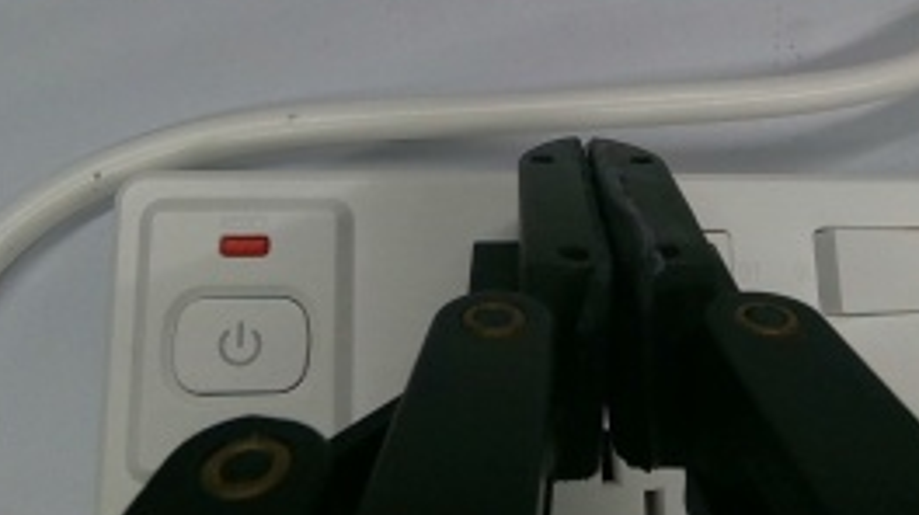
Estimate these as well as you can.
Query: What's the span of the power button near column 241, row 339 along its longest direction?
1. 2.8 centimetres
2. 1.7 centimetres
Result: 2. 1.7 centimetres
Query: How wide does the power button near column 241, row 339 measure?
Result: 1.2 centimetres.
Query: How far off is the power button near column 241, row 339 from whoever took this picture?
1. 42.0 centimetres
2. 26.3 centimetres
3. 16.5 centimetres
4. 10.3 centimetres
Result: 4. 10.3 centimetres
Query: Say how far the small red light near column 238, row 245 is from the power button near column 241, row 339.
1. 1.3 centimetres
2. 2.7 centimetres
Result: 1. 1.3 centimetres
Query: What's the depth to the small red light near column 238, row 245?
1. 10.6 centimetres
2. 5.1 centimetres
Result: 1. 10.6 centimetres
